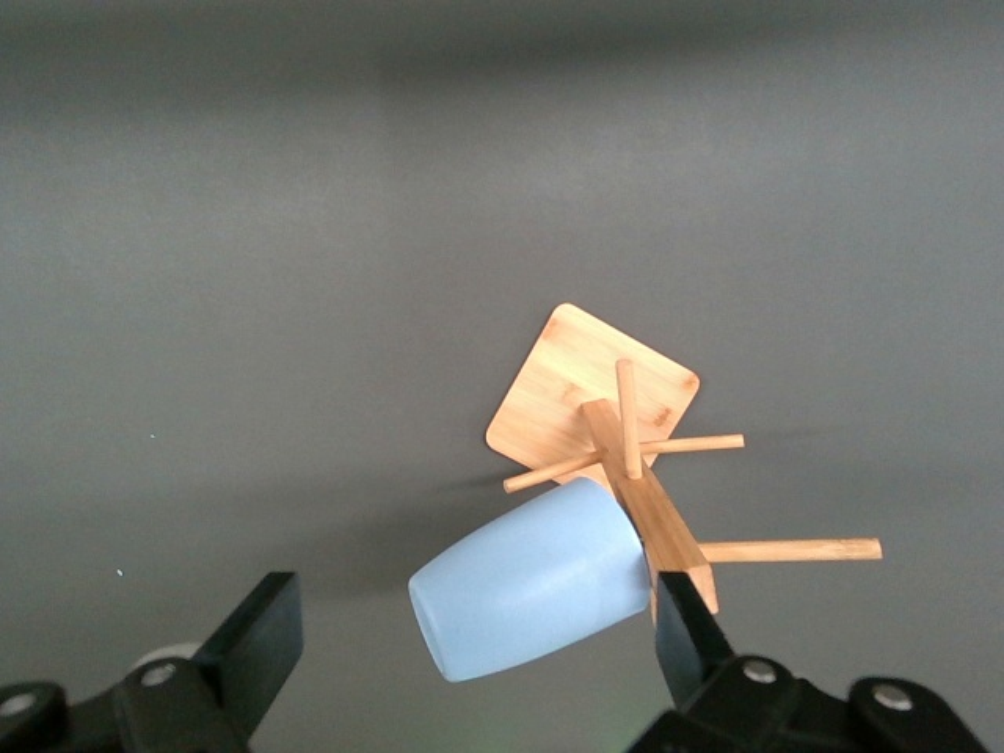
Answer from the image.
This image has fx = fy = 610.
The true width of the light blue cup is 7.0 centimetres.
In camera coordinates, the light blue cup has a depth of 29.2 centimetres.
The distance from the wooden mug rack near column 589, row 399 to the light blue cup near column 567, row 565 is 31.7 centimetres.
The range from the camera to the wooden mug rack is 59.7 centimetres.
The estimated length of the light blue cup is 11.4 centimetres.
